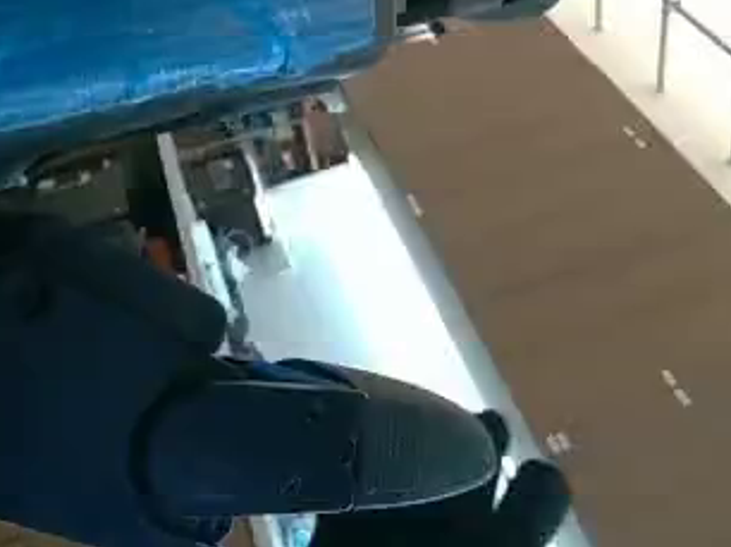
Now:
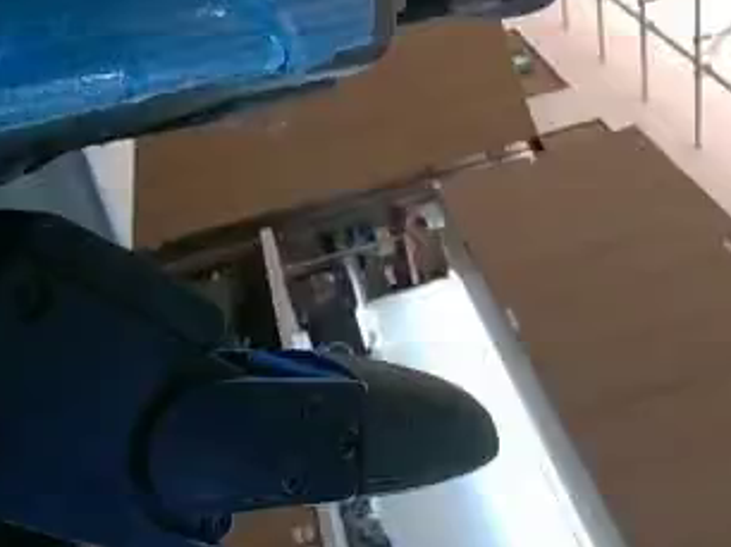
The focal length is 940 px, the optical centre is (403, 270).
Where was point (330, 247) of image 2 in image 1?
[227, 133]
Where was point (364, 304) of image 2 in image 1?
[263, 191]
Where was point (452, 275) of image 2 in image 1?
[353, 161]
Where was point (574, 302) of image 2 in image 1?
[476, 188]
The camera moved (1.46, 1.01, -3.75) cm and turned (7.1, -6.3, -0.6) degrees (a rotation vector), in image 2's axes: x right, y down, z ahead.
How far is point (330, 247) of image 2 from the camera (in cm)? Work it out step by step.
Same point in image 1: (227, 133)
Lens distortion: small
Corrected for the turn = (227, 133) rotated by (-7.1, 6.3, 0.6) degrees = (334, 250)
Disparity in x = 334 − 330 = 4 px, too small to triangulate
Depth by eye ≈ 369.6 cm
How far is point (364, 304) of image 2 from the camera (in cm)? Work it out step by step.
Same point in image 1: (263, 191)
Lens distortion: small
Corrected for the turn = (263, 191) rotated by (-7.1, 6.3, 0.6) degrees = (368, 307)
Disparity in x = 368 − 364 = 4 px, too small to triangulate
Depth by eye ≈ 352.1 cm
